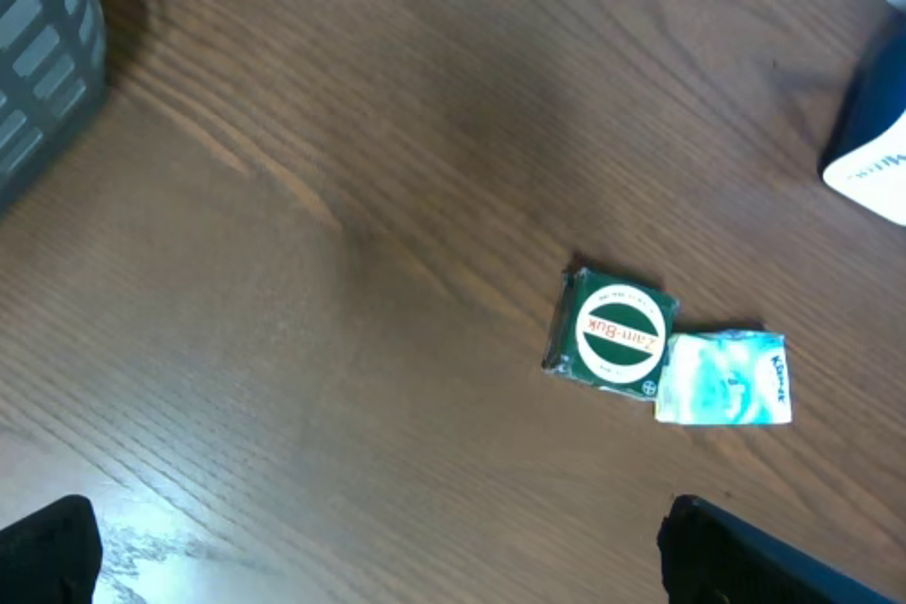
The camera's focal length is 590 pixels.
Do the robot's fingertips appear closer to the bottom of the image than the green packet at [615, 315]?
Yep.
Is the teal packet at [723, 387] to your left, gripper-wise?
Nope.
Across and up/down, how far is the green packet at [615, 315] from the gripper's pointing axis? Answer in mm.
137 mm right and 69 mm down.
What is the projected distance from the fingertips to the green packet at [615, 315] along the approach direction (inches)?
About 9.0 in.
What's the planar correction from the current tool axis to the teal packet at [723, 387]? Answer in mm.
200 mm right and 106 mm down.
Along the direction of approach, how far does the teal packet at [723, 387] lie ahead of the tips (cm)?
About 21.2 cm.
